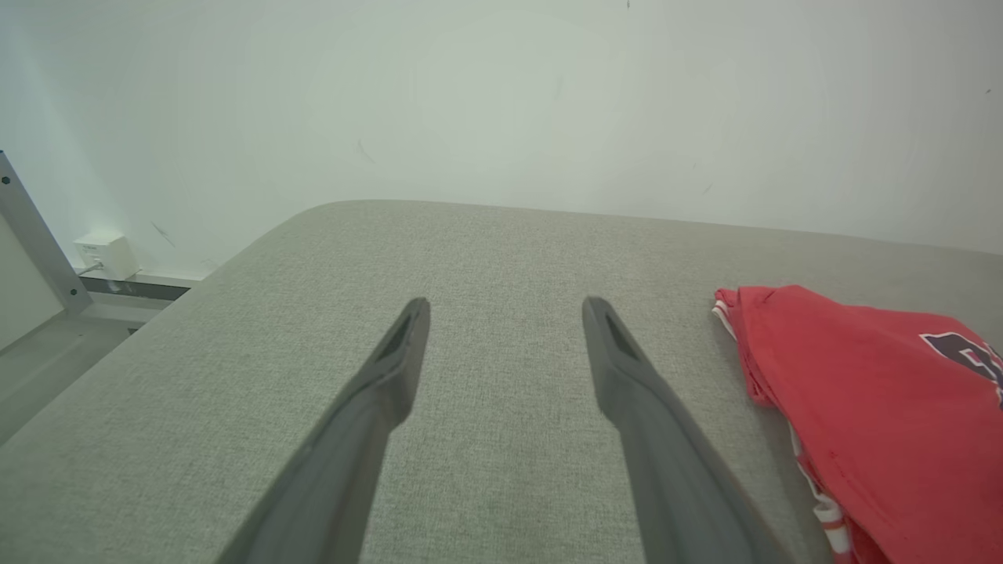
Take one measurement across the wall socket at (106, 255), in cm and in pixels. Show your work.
True size ≈ 11.3 cm
Edge pixels: (95, 232), (118, 280)
Apparent size = sqrt((118 - 95)^2 + (280 - 232)^2) = 53 px
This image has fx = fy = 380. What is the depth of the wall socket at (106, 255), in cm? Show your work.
Distance from the camera = focal length * true size / apparent size = 380 * 11.3 / 53 = 81.0 cm
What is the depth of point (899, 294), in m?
0.336
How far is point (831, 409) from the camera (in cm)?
20.3
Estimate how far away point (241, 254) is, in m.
0.395
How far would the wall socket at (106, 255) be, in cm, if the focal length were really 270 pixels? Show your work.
Distance from the camera = focal length * true size / apparent size = 270 * 11.3 / 53 = 57.6 cm
